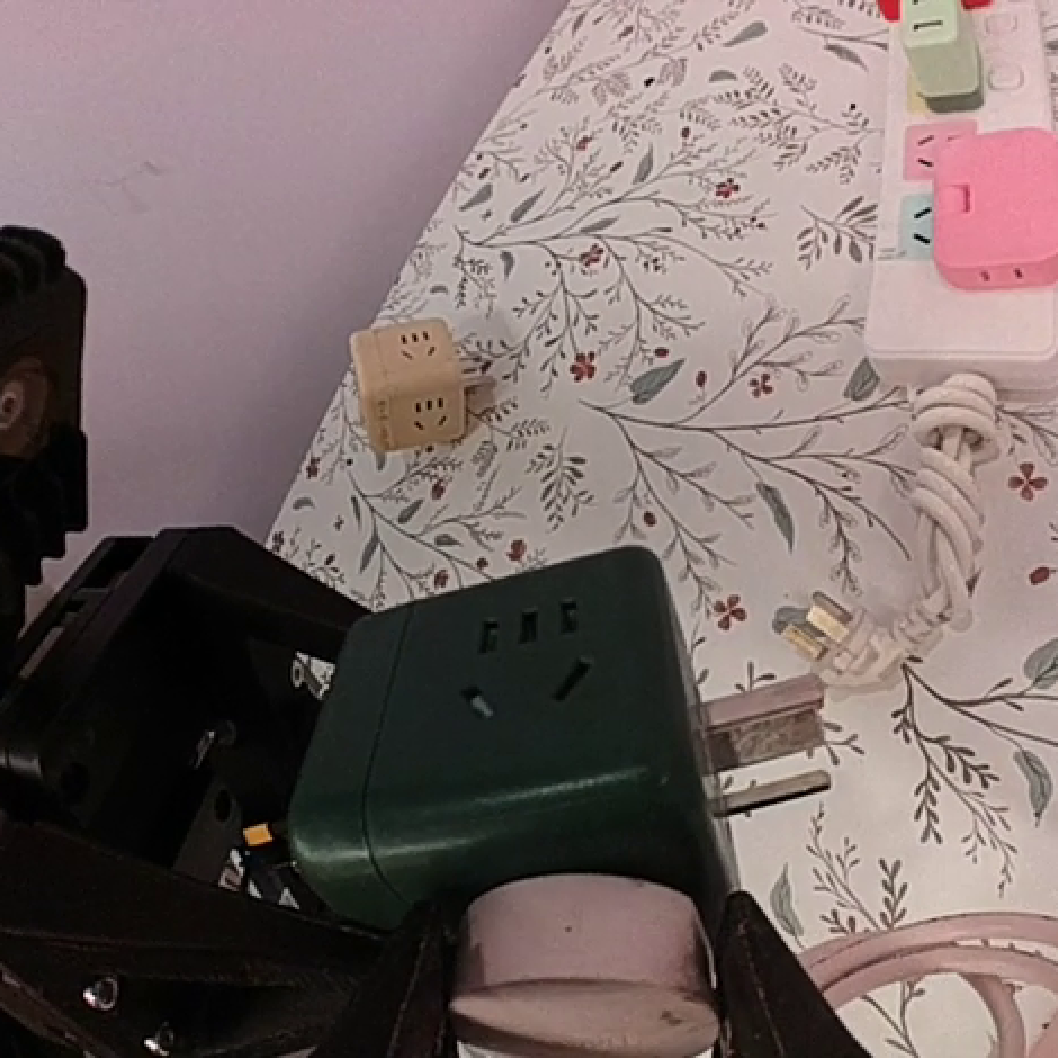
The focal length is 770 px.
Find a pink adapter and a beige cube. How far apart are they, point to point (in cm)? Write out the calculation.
Pink adapter: at (1002, 181), depth ≈ 23.4 cm
Beige cube: at (406, 365), depth ≈ 40.7 cm
Gap across the image ≈ 25.4 cm
Depth gap = 40.7 - 23.4 = 17.3 cm
Total distance = √(gap across the image² + depth gap²) = √(25.4² + 17.3²) = 30.7 cm
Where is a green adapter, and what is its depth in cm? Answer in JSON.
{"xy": [512, 732], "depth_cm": 9.8}
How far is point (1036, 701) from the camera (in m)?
0.230
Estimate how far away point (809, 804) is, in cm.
27.1
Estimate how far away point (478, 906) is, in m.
0.089
